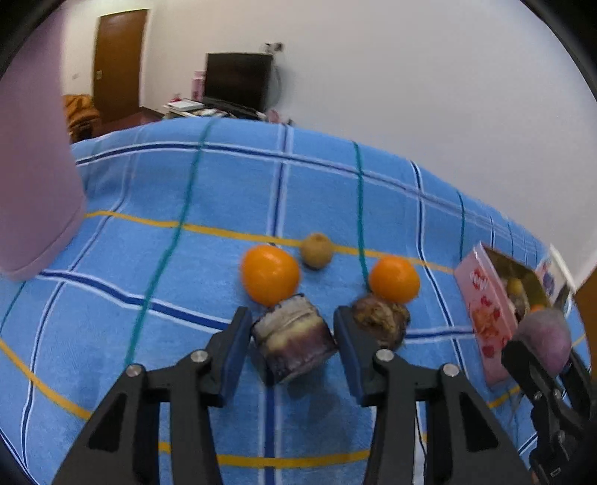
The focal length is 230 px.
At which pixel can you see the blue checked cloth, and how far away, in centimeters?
(187, 279), 14.2 centimeters

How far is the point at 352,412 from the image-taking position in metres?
0.106

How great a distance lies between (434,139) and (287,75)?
1.025 m

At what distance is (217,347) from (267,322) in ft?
0.092

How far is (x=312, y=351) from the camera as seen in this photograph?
94 mm

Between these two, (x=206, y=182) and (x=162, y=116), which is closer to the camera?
(x=206, y=182)

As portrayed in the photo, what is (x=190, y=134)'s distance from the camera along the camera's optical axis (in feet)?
0.623

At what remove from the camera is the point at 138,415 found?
0.147ft

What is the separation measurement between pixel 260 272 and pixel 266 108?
5.363 ft

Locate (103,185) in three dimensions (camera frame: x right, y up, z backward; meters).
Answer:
(-0.209, 0.078, -0.179)

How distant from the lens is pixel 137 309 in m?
0.114

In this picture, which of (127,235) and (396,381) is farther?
(127,235)

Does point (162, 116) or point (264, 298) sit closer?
point (264, 298)

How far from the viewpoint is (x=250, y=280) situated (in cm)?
13.4

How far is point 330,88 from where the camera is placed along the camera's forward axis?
1097 millimetres

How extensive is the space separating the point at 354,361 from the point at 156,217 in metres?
0.187

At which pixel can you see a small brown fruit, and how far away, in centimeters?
(316,250), 16.8 centimeters

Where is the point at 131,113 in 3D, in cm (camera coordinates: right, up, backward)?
(-271.7, 240.9, -259.6)

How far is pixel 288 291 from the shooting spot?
138 mm

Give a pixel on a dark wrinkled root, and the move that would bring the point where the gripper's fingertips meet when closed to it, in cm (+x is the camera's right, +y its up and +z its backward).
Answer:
[381, 321], offset (5.3, -0.4, 0.6)
